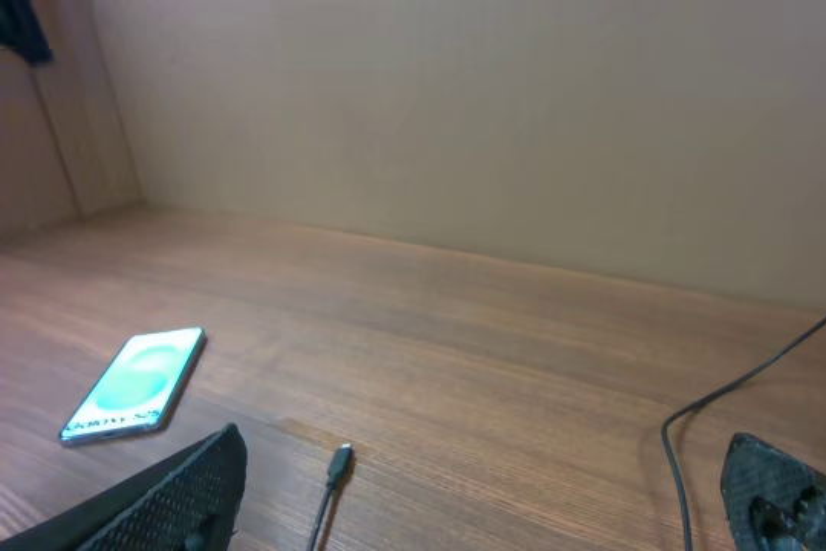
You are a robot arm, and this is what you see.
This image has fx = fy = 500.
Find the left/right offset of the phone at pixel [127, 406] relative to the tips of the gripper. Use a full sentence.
The lateral move that lines the hand up with the phone at pixel [127, 406] is 28.2 cm to the left.
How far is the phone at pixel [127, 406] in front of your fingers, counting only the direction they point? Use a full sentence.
The approach-axis offset between the TCP and the phone at pixel [127, 406] is 23.4 cm.
